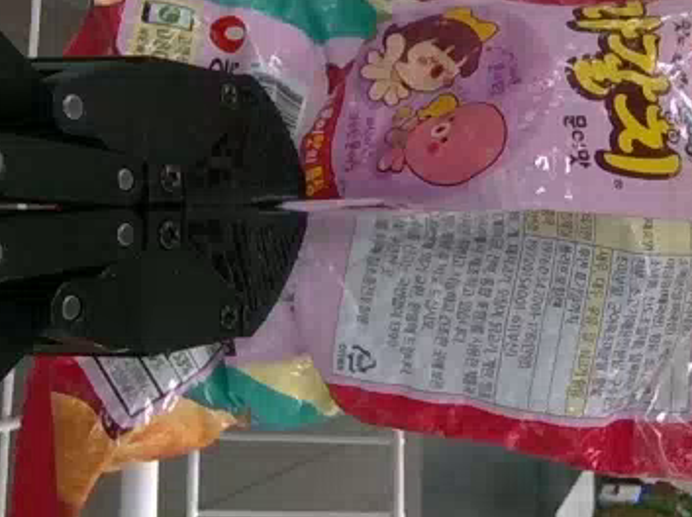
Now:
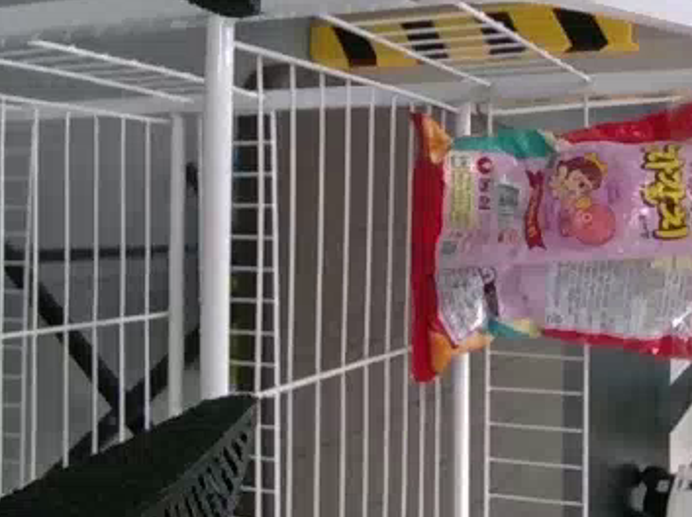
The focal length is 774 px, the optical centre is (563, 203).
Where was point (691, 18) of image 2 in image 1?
out of view
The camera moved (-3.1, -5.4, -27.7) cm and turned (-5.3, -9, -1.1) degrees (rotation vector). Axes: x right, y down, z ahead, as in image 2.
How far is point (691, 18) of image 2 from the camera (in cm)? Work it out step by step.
Match in image 1: out of view, so can't triangulate
Estimated depth ~ 35.1 cm
